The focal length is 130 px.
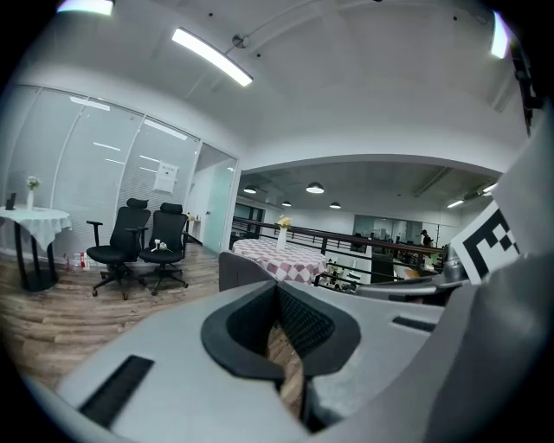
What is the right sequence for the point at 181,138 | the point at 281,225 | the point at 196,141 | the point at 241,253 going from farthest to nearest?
1. the point at 196,141
2. the point at 181,138
3. the point at 281,225
4. the point at 241,253

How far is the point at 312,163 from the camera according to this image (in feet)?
6.966

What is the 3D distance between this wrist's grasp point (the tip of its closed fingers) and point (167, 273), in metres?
2.014

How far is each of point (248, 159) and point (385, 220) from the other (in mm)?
6879

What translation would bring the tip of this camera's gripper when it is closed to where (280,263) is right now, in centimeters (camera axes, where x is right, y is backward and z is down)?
(3.1, -82.5, 27.5)

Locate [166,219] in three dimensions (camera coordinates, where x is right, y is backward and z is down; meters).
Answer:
(-1.615, -1.606, 0.001)

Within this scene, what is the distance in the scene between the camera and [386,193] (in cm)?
510.4

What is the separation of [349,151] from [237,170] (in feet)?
7.632

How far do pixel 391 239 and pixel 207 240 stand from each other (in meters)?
7.802

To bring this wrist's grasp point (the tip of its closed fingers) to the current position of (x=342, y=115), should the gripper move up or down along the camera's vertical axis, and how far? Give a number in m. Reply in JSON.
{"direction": "up", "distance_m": 1.797}

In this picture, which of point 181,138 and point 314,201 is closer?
point 181,138

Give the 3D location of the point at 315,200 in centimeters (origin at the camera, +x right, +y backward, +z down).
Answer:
(219.0, -693.1, -104.4)

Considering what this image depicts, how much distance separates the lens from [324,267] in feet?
3.549

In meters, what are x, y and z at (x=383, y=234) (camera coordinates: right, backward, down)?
(5.406, -5.458, 0.747)

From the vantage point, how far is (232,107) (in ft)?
7.783

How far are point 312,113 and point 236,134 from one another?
1.740 meters

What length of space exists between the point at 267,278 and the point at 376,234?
7.174 metres

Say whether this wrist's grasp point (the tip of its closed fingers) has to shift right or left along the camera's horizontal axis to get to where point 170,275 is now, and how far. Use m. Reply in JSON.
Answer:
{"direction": "left", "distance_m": 1.395}

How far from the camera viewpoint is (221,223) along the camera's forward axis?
2.867m

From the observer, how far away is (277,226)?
2373 millimetres

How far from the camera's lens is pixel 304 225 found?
7.222 m

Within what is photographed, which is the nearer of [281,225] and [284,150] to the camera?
[281,225]

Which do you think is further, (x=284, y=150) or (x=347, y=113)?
(x=284, y=150)

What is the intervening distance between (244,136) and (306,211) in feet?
17.494

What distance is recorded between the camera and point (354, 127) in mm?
1595

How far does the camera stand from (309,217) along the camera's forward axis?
7153 mm

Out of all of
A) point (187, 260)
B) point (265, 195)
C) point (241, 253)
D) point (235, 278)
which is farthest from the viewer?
point (265, 195)
